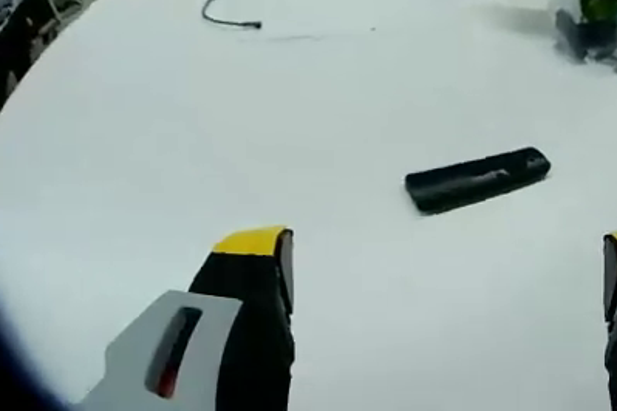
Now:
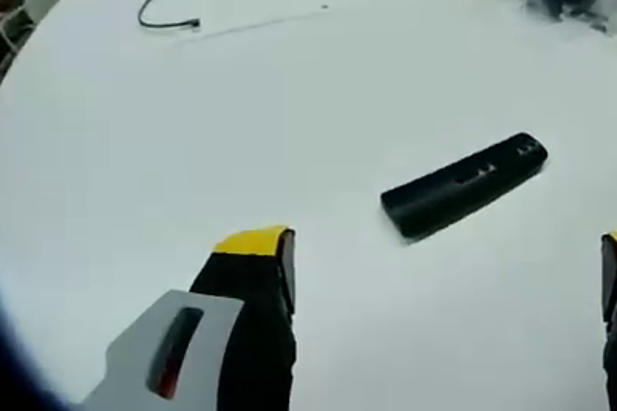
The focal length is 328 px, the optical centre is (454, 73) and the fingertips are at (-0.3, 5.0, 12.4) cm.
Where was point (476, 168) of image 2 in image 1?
[488, 168]
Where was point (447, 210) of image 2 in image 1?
[459, 196]
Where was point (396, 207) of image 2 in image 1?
[416, 188]
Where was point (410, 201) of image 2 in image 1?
[429, 185]
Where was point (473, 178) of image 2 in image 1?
[486, 175]
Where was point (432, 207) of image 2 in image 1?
[446, 191]
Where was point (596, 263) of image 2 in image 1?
[597, 263]
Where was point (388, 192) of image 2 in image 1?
[411, 174]
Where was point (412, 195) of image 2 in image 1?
[431, 181]
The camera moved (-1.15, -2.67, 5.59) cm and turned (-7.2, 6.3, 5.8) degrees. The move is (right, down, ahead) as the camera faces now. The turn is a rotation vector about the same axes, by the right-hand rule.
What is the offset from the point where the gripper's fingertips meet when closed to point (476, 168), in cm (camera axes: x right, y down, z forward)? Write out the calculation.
Same point in image 1: (488, 168)
Lens distortion: small
Corrected for the turn = (488, 168) rotated by (7.2, -6.3, -5.8) degrees = (458, 122)
Disparity in y = 122 − 168 = -46 px
Pixels from centre = 122 − 73 = 49 px
Depth = (focal length × move down − pixels from centre × move ahead) / disparity = (328 × (-2.67) − 49 × 5.59) / (-46) = (-875.76 − 273.91) / (-46) = -1149.67 / (-46) = 25.0 cm
Right of the camera ≈ 1.7 cm
Down from the camera ≈ 7.4 cm
From the fingertips = (right, down, depth) − fingertips = (1.7, 7.4, 25.0) − (-0.3, 5.0, 12.4) = (2.0, 2.4, 12.6) cm
Between the fingers? no
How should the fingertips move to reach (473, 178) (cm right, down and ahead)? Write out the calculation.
Same point in image 1: (486, 175)
Lens distortion: small
Corrected for the turn = (486, 175) rotated by (7.2, -6.3, -5.8) degrees = (457, 129)
Disparity in y = 129 − 178 = -49 px
Pixels from centre = 129 − 73 = 56 px
Depth = (focal length × move down − pixels from centre × move ahead) / disparity = (328 × (-2.67) − 56 × 5.59) / (-49) = (-875.76 − 313.04) / (-49) = -1188.8 / (-49) = 24.3 cm
Right of the camera ≈ 1.5 cm
Down from the camera ≈ 8.0 cm
From the fingertips = (right, down, depth) − fingertips = (1.5, 8.0, 24.3) − (-0.3, 5.0, 12.4) = (1.8, 3.0, 11.9) cm
Between the fingers? no
